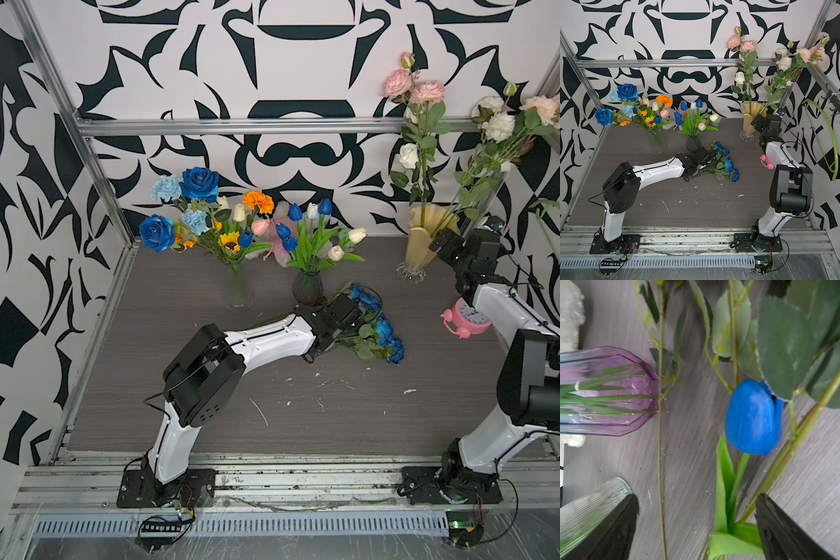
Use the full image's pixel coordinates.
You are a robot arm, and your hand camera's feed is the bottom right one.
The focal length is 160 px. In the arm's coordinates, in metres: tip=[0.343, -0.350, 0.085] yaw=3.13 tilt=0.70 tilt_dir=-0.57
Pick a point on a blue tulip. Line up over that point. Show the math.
Blue tulip: at (754, 418)
Spot straight below the gripper: (720, 477)
Error right in the picture ≈ 0.028 m
Error up in the picture ≈ 0.049 m
Picture right, in the arm's axes = (cos(yaw), sin(yaw)) = (cos(3.13), sin(3.13)) = (-1.000, 0.012)
Picture up, in the arm's axes = (-sin(yaw), cos(yaw)) = (-0.012, -1.000)
Move = error right * picture right + error up * picture up = 0.028 * (-1.000, 0.012) + 0.049 * (-0.012, -1.000) = (-0.029, -0.049) m
New position = tip + move = (0.343, -0.350) + (-0.029, -0.049) = (0.314, -0.399) m
Distance to move = sqrt((-0.029)^2 + (-0.049)^2) = 0.057 m
Lined up to begin with (within 0.02 m)? 0.057 >= 0.02, so no
